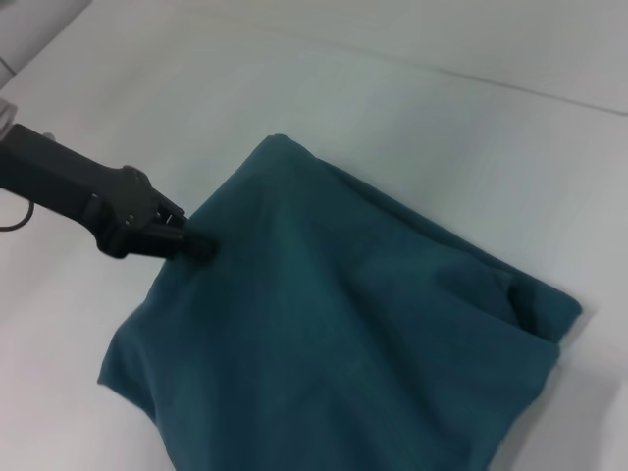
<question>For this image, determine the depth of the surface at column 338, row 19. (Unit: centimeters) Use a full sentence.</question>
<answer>In this image, the depth of the surface at column 338, row 19 is roughly 60.8 centimeters.</answer>
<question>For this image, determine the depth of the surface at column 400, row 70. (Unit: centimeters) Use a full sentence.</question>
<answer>In this image, the depth of the surface at column 400, row 70 is roughly 53.4 centimeters.</answer>
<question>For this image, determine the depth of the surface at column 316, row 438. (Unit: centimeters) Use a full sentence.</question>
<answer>In this image, the depth of the surface at column 316, row 438 is roughly 37.2 centimeters.</answer>
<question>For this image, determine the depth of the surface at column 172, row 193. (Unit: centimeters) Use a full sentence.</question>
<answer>In this image, the depth of the surface at column 172, row 193 is roughly 55.4 centimeters.</answer>
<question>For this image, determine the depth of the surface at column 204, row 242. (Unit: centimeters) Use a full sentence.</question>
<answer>In this image, the depth of the surface at column 204, row 242 is roughly 47.7 centimeters.</answer>
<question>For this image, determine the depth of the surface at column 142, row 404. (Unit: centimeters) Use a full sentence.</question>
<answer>In this image, the depth of the surface at column 142, row 404 is roughly 43.8 centimeters.</answer>
